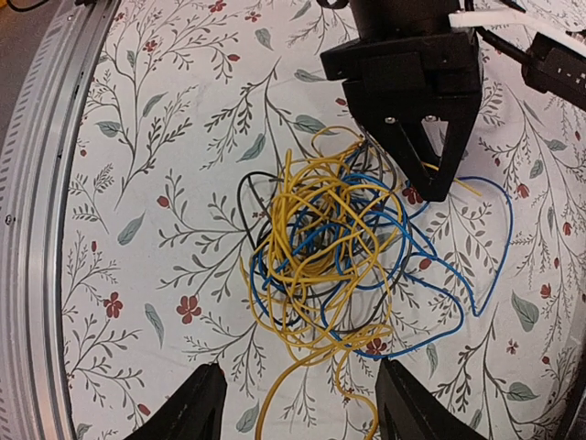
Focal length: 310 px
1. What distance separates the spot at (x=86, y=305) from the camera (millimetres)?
198 millimetres.
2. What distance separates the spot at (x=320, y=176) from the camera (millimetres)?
198 millimetres.
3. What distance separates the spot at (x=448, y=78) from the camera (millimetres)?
108 millimetres.
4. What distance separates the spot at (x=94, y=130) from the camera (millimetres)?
233 millimetres.
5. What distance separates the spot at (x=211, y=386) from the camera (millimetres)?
87 millimetres.
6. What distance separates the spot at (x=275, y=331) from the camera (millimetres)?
185 millimetres.
